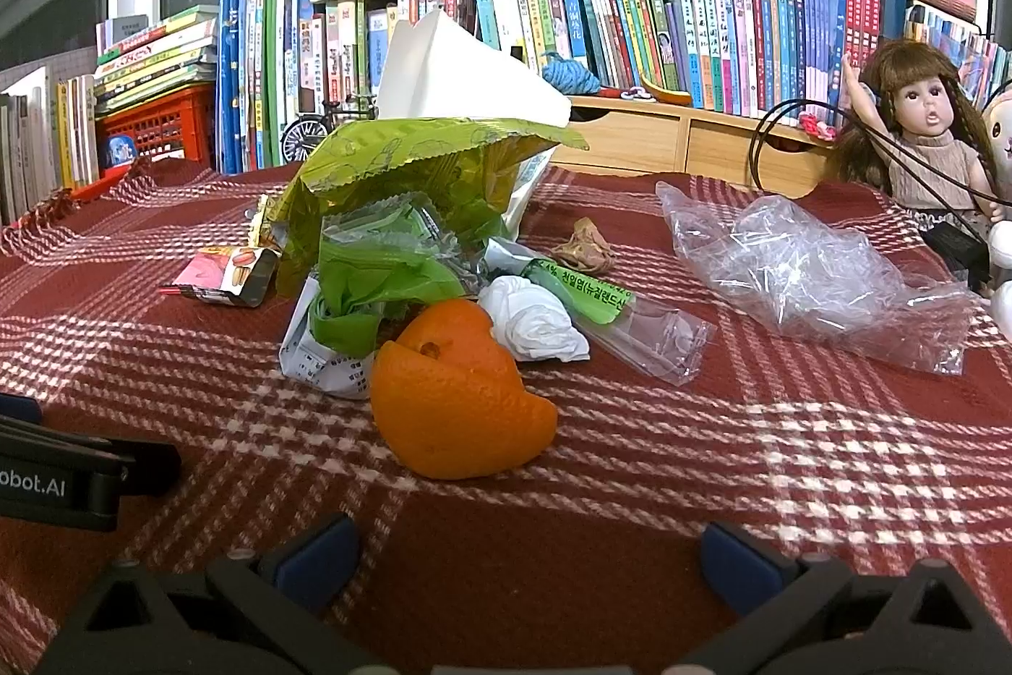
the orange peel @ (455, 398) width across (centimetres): 4.9
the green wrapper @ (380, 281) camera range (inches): 6.9
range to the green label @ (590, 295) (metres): 0.237
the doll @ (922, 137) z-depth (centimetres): 38.9
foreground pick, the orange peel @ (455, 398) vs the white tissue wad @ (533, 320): orange peel
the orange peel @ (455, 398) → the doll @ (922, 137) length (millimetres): 541
